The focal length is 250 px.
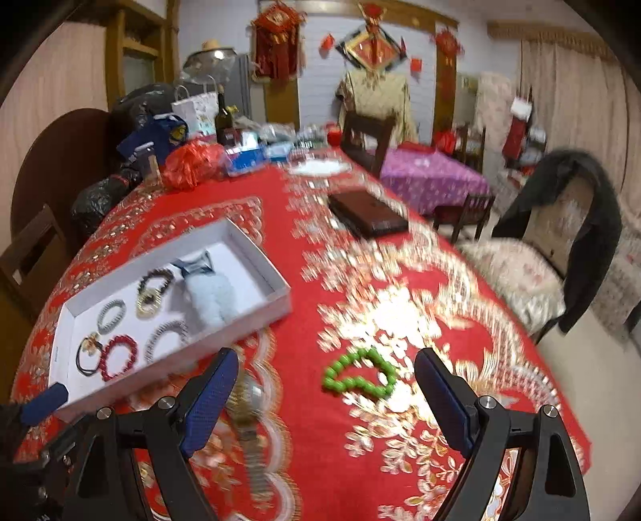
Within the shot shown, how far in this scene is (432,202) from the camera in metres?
1.796

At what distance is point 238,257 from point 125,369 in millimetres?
222

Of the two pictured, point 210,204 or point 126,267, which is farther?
point 210,204

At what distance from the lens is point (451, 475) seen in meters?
0.132

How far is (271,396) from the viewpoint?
0.197 m

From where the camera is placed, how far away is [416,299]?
0.276 m

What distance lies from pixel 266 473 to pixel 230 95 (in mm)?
2167

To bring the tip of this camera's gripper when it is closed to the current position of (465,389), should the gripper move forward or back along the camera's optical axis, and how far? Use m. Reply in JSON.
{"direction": "back", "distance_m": 0.054}

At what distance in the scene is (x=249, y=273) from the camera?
31.8 cm

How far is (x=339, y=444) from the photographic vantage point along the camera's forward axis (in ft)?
0.540

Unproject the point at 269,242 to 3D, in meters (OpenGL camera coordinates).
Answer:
(-0.083, 0.066, -0.376)

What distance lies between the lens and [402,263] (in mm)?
327

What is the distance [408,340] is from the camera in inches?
9.28

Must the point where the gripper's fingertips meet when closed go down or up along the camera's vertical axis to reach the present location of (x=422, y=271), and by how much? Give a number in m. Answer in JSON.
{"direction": "up", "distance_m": 0.054}

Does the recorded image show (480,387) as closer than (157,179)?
Yes

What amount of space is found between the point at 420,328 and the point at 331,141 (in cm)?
147.2

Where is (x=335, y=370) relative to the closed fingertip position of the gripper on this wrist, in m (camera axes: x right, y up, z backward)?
(0.010, -0.039, -0.080)

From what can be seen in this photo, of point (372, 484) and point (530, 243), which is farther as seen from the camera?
point (530, 243)

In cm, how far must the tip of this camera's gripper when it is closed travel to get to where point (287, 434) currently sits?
9.8

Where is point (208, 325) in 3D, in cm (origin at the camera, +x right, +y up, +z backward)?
(-10.9, -3.9, -21.7)

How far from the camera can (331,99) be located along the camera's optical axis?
220.9 cm

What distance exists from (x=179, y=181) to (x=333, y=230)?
54.5 centimetres

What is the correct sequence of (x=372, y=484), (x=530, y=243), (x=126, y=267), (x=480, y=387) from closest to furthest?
(x=372, y=484) → (x=480, y=387) → (x=126, y=267) → (x=530, y=243)

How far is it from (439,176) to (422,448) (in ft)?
6.557

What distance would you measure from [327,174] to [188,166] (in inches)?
16.60

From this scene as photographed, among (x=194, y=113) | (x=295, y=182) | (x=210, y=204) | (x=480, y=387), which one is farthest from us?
(x=194, y=113)

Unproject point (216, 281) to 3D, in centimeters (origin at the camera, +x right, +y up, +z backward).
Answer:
(-11.2, 0.3, -24.5)
